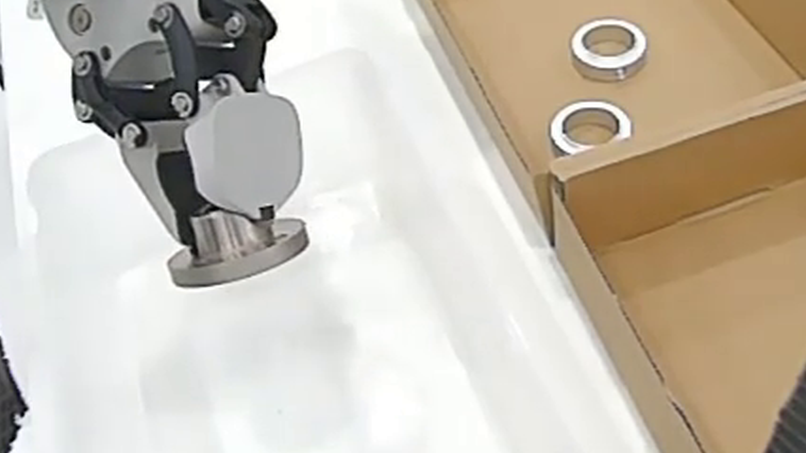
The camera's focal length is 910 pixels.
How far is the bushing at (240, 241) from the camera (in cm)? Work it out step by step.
True size ≈ 5.5 cm
Edge pixels: (168, 260), (303, 226)
Size in pixels = √((303 − 168)² + (260 − 226)²) = 139 px
Depth = focal length × true size / size in pixels = 910 × 5.5 / 139 = 36.0 cm
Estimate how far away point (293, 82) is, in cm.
64.1
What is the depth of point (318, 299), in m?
0.520
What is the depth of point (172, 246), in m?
0.557
